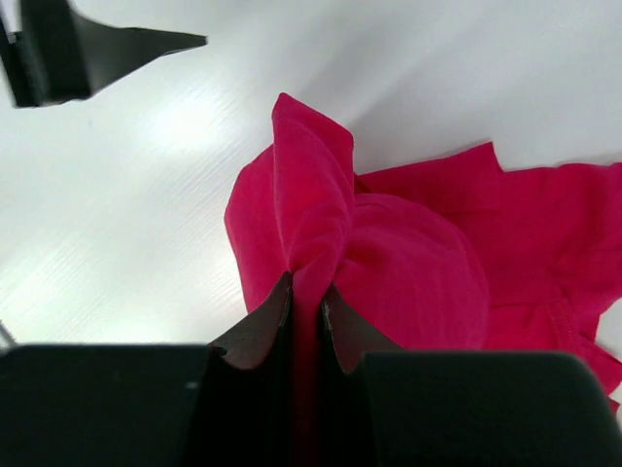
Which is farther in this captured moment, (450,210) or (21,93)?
(450,210)

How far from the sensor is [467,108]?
0.976ft

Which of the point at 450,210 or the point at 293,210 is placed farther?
the point at 450,210

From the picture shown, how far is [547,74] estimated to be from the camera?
28.6 cm

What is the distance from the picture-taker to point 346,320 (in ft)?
0.315

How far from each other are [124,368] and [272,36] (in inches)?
13.05

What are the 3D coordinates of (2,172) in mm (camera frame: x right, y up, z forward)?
(-306, 60, 371)

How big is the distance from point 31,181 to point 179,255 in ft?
0.549

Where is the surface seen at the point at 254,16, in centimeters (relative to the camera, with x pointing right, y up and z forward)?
(-4.9, 18.0, 31.4)

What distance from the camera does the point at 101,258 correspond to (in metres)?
0.366

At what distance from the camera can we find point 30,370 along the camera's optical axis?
0.032 meters

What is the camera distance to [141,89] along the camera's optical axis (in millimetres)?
337

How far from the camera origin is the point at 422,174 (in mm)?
305

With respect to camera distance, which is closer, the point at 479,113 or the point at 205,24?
the point at 479,113

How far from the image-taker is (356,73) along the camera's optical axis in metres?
0.307

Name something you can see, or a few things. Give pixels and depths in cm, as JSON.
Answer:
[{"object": "crimson t-shirt", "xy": [408, 282], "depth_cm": 20.2}]

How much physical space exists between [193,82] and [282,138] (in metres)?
0.216

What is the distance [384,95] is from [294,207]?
20.2 cm
